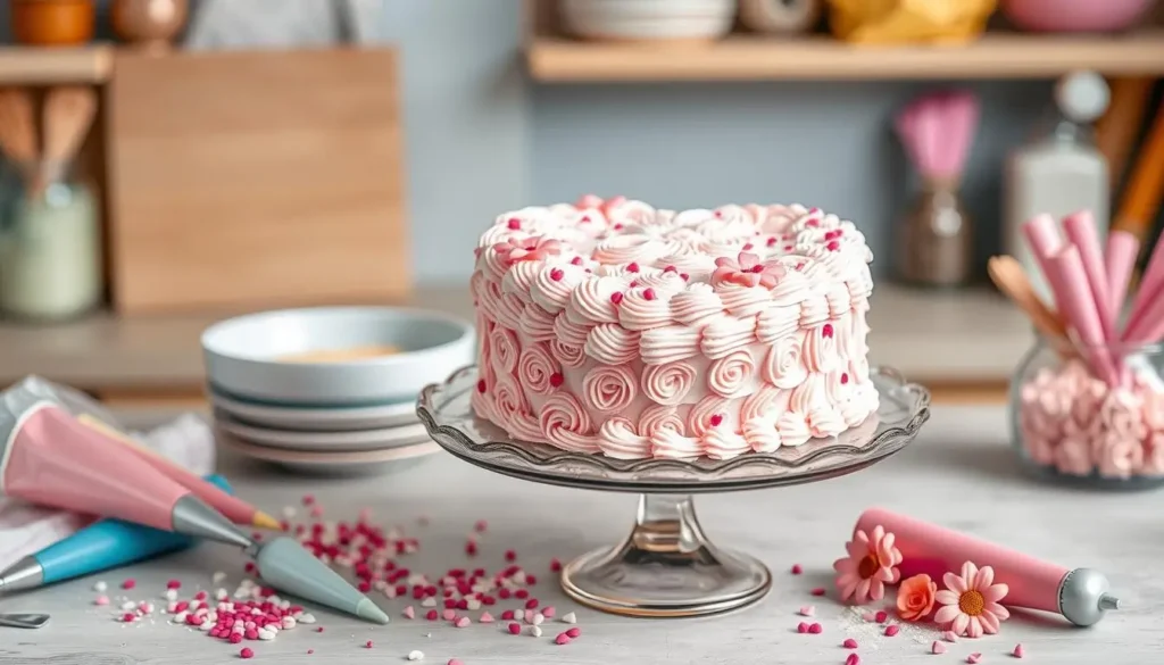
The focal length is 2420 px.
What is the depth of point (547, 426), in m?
1.330
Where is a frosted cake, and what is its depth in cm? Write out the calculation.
Position in the image: (671, 326)
Edge pixels: (479, 326), (866, 330)
Size in pixels = √((866 - 479)² + (330 - 326)²) = 387 px
True size ≈ 21.2 cm
Distance from the camera = focal length × true size / size in pixels = 2420 × 21.2 / 387 = 132.6 cm
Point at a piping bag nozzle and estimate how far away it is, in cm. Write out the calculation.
Position in the image: (310, 579)
Edge pixels: (258, 550), (387, 621)
Size in pixels = √((387 - 258)² + (621 - 550)²) = 147 px
True size ≈ 8.1 cm
Distance from the camera = focal length × true size / size in pixels = 2420 × 8.1 / 147 = 133.3 cm
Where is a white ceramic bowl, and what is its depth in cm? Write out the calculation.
Position in the image: (333, 331)
Edge pixels: (205, 362), (473, 349)
Size in pixels = √((473 - 205)² + (362 - 349)²) = 268 px
True size ≈ 17.4 cm
Distance from the camera = focal length × true size / size in pixels = 2420 × 17.4 / 268 = 157.1 cm
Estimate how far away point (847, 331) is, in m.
1.348
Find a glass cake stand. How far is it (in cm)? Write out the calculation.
Position in the image: (668, 491)
Edge pixels: (438, 442), (913, 439)
Size in pixels = √((913 - 438)² + (442 - 439)²) = 475 px
True size ≈ 26.2 cm
Distance from the camera = focal length × true size / size in pixels = 2420 × 26.2 / 475 = 133.5 cm
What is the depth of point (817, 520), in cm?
146.7
